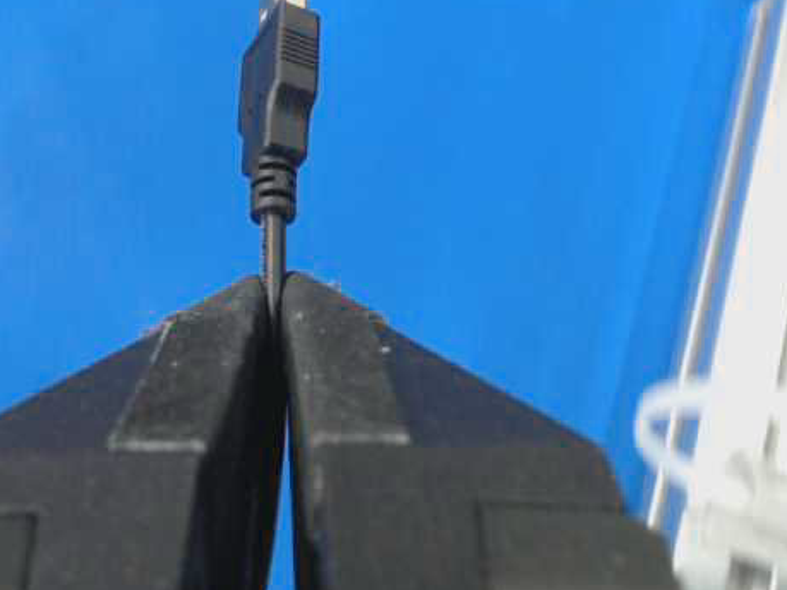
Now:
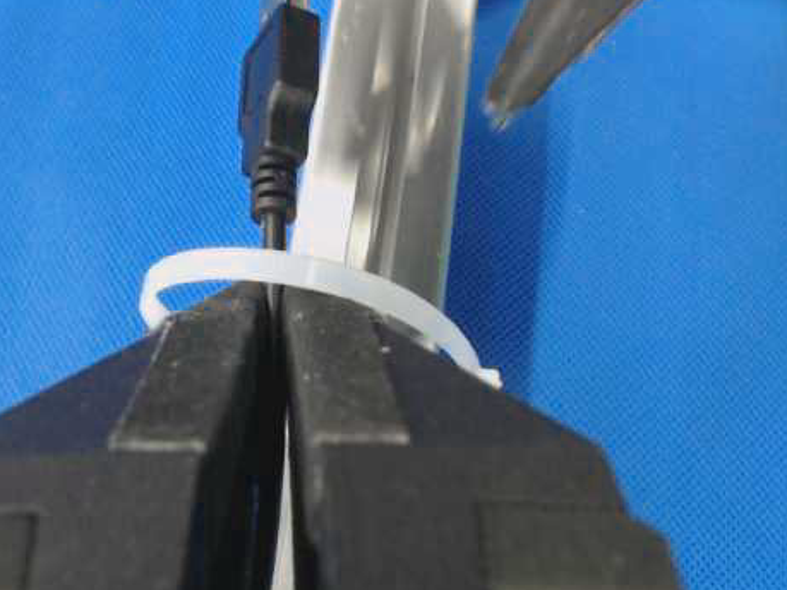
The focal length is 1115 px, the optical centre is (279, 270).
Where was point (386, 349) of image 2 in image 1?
on the gripper
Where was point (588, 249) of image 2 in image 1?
out of view
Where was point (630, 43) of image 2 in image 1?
out of view
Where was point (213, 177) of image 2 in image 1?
[599, 288]
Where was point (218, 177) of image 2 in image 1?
[604, 289]
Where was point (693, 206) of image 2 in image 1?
out of view
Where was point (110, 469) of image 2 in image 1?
on the gripper
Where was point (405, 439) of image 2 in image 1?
on the gripper
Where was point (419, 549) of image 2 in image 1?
on the gripper
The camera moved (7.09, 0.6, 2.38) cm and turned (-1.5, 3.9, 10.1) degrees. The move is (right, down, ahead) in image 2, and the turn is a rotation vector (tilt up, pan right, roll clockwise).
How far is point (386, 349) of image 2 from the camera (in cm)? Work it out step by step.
Match in image 1: it moves with the camera, so can't triangulate
Depth by eye ≈ 11.9 cm
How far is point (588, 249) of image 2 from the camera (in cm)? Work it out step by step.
Match in image 1: out of view, so can't triangulate
Depth by eye ≈ 23.8 cm
